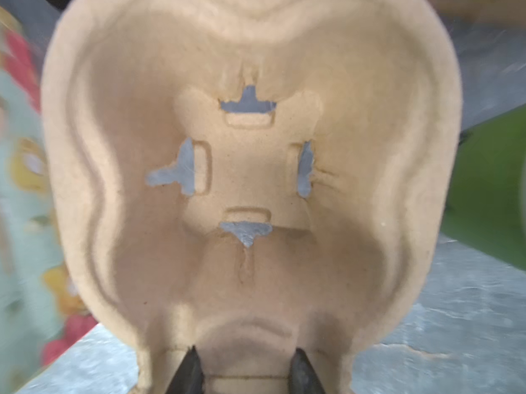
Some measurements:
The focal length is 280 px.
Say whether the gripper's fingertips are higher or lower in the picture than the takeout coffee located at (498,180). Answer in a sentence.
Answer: In the picture, the gripper's fingertips appear lower than the takeout coffee located at (498,180).
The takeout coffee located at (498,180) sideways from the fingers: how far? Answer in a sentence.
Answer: Lining my fingers up with the takeout coffee located at (498,180) takes a sideways move of 102 millimeters to the right.
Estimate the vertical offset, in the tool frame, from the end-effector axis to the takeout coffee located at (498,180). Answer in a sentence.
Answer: To line the gripper up with the takeout coffee located at (498,180) in its own frame, it must move 46 millimeters up.
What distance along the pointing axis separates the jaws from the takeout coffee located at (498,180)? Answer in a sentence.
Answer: In the gripper's forward direction, the gap from the tips to the takeout coffee located at (498,180) measures 40 millimeters.
